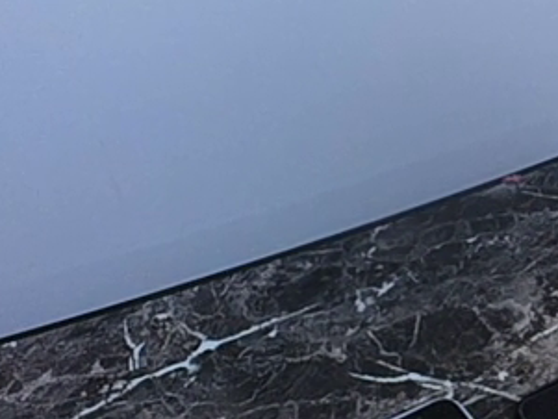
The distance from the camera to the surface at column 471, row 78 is 60 centimeters.
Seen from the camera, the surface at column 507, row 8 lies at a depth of 57 centimeters.
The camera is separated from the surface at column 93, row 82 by 53 centimeters.
